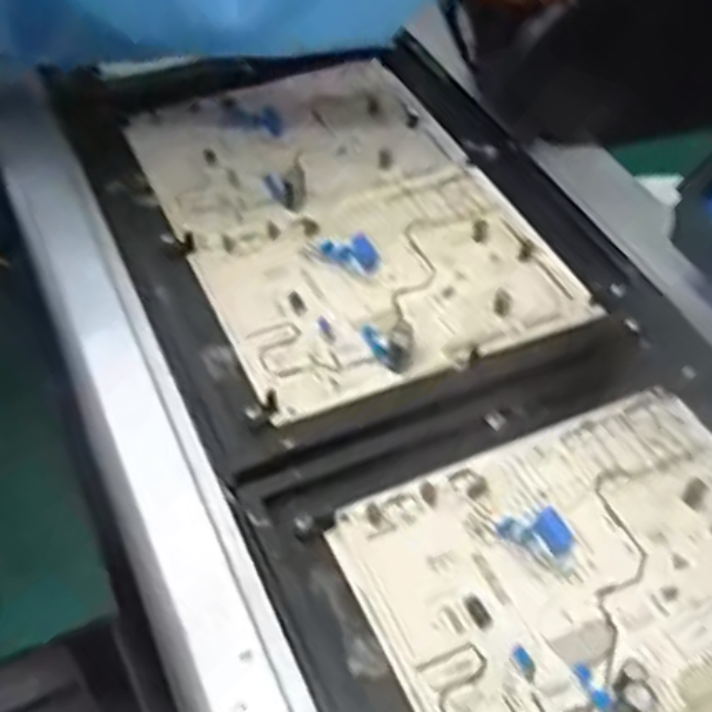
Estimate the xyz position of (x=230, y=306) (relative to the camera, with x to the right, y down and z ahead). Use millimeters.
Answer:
(-70, -28, 516)

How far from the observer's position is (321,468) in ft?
1.439

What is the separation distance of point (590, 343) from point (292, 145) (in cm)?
24.8

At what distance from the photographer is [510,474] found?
446 millimetres

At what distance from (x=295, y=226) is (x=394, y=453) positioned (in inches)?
7.23

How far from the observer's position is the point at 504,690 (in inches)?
14.83

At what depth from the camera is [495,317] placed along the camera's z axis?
1.704 ft

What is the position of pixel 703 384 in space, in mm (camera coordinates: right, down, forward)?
(178, 15, 482)

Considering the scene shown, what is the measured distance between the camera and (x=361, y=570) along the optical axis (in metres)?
0.410

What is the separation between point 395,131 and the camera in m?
0.634

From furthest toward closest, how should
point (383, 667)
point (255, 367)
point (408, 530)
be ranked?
point (255, 367)
point (408, 530)
point (383, 667)

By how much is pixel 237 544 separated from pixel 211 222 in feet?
0.759

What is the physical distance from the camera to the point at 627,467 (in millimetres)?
455

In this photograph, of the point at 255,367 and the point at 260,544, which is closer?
the point at 260,544

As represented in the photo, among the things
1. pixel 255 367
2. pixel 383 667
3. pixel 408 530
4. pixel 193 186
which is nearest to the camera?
pixel 383 667

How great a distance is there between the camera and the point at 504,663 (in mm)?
384

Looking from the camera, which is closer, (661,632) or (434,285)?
(661,632)

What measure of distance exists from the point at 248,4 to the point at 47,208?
0.171 meters

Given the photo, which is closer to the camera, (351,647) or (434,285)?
(351,647)

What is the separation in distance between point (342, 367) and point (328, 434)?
2.00 inches

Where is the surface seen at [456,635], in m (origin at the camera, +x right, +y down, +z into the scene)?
(0.042, 0.118, 0.393)

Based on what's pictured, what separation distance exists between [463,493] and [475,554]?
3.2cm

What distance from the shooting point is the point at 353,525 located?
42.5cm
